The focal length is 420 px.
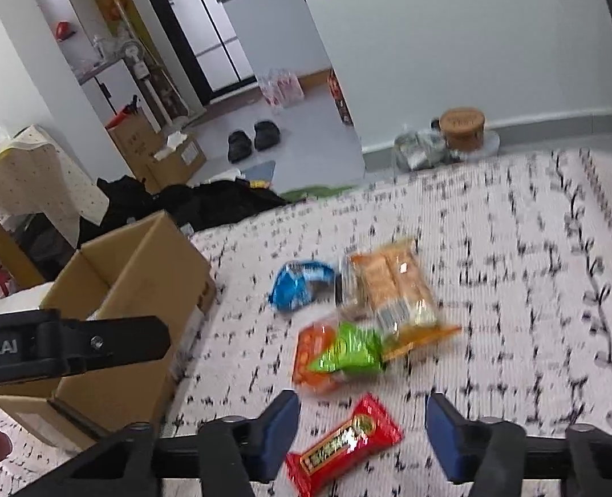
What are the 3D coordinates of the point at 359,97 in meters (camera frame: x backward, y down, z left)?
(-1.306, -0.487, -0.160)

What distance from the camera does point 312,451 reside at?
8.93 inches

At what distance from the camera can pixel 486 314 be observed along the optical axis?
252 mm

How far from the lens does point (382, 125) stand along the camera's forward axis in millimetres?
1349

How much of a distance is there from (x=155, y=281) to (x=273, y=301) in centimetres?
10.2

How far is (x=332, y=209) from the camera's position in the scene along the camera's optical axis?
1.387 feet

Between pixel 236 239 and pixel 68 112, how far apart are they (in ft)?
5.24

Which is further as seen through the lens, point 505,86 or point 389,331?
point 505,86

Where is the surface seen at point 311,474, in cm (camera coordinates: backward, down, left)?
(-21.5, 12.6, 0.0)

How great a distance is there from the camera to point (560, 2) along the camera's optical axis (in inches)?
35.93

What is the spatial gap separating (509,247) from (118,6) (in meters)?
3.43

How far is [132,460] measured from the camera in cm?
7.1

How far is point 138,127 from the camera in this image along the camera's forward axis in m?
1.97

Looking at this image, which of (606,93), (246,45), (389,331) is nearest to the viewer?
(389,331)

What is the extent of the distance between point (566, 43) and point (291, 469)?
51.87 inches

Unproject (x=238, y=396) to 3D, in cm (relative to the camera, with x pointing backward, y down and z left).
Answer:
(-30.0, 10.7, 5.2)

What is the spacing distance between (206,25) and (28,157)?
2.17 m

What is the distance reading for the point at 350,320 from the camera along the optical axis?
0.994 ft

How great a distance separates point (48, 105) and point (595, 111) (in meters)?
2.04

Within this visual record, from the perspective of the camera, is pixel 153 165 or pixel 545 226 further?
pixel 153 165

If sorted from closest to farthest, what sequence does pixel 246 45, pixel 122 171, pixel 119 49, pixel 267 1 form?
pixel 122 171, pixel 267 1, pixel 246 45, pixel 119 49

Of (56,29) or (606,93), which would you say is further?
(56,29)

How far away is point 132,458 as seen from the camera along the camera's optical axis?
0.235ft
